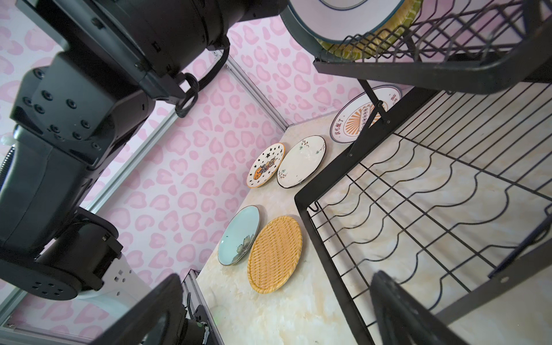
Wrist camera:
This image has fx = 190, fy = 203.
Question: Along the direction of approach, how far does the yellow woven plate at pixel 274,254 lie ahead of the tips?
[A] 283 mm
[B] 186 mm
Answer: A

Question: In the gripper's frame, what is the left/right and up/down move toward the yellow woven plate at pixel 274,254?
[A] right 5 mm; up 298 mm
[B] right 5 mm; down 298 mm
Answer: B

